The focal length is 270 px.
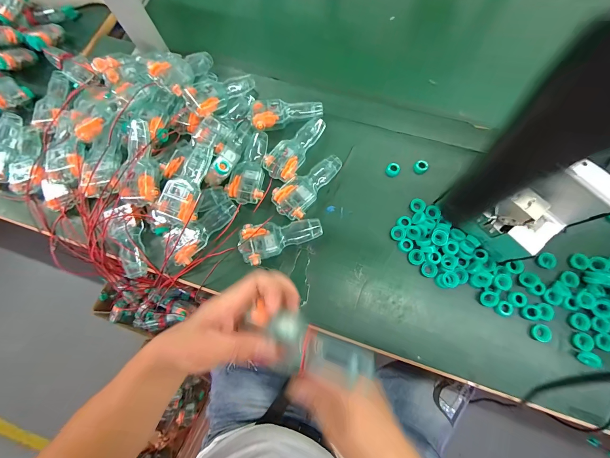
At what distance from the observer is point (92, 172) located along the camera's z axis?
1.328ft

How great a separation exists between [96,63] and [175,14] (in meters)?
0.389

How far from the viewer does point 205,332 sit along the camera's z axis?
0.250 metres

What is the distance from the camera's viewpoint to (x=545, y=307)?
1.248 feet

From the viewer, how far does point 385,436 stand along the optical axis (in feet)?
0.908

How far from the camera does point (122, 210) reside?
1.377 feet

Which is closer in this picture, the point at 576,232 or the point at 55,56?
the point at 576,232

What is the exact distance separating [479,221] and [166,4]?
874mm

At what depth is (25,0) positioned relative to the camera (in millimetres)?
518

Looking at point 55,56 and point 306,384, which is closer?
point 306,384

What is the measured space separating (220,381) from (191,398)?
47.6 cm

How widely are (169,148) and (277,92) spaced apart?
0.721ft

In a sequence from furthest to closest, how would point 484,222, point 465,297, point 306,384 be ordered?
point 465,297
point 484,222
point 306,384

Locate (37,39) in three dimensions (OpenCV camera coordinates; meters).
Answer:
(-0.492, -0.350, 0.501)

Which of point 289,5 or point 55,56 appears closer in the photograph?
point 55,56

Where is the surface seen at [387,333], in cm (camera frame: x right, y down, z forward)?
(11.7, 14.8, 38.9)

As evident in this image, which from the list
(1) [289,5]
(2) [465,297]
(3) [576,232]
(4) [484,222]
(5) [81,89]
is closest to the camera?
(4) [484,222]

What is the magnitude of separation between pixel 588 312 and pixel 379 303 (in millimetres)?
285

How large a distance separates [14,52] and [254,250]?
60.6 cm

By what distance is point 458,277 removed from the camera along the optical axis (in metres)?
0.402

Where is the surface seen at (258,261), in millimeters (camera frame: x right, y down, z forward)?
(-69, 47, 407)

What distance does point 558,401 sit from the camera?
1.194 feet

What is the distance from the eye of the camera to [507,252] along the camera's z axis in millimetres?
384
